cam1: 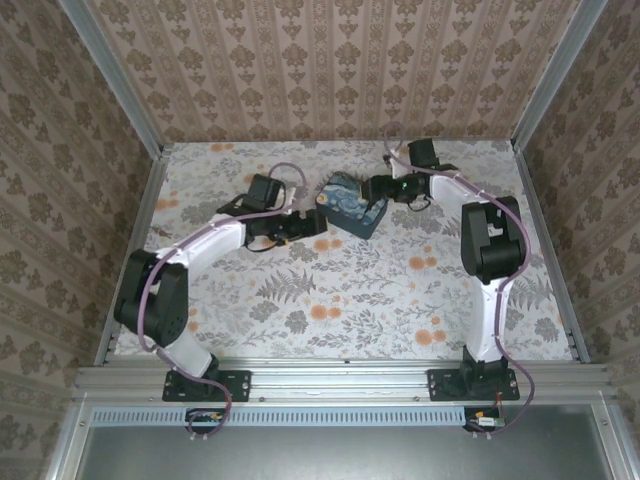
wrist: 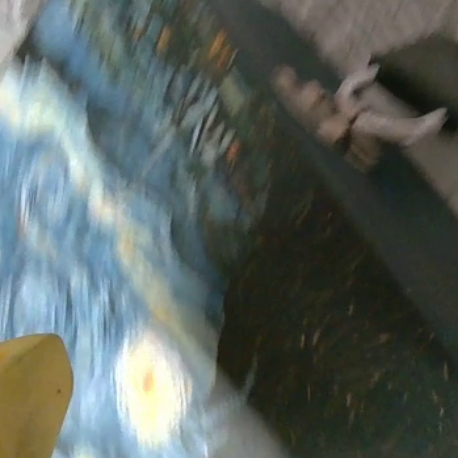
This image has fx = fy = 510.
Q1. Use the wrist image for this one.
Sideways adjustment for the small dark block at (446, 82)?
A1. 1.4 inches right, roughly.

